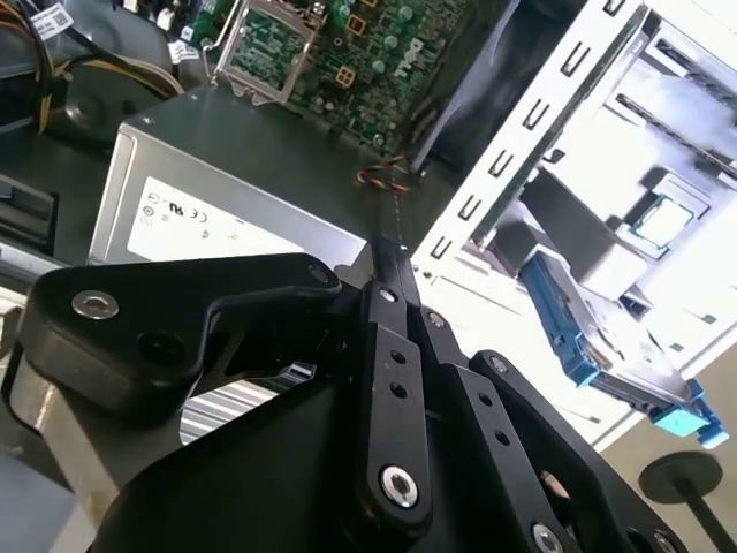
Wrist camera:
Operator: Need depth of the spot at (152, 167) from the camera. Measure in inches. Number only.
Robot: 8.0
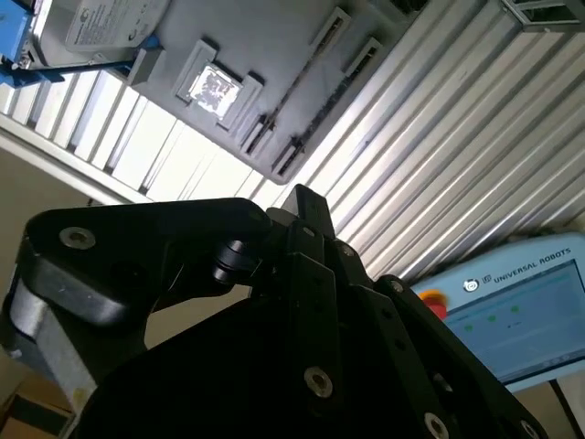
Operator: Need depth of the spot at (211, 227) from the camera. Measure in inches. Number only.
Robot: 3.8
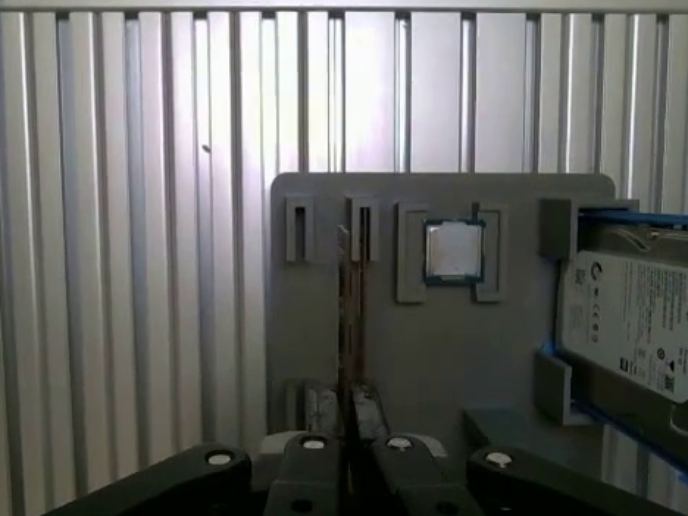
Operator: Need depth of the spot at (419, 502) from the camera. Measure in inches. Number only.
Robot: 3.6
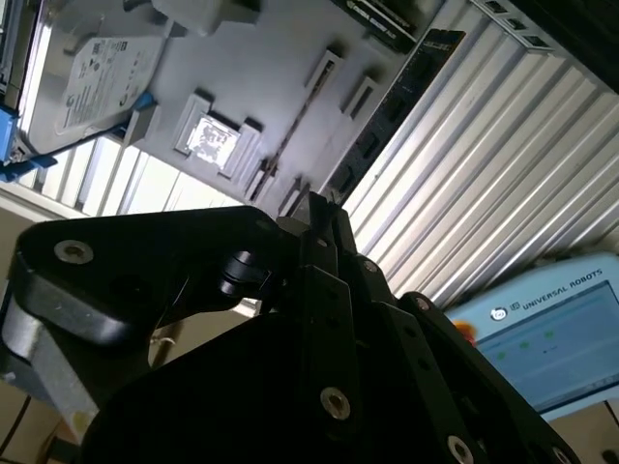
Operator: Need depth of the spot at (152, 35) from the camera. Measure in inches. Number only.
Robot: 10.5
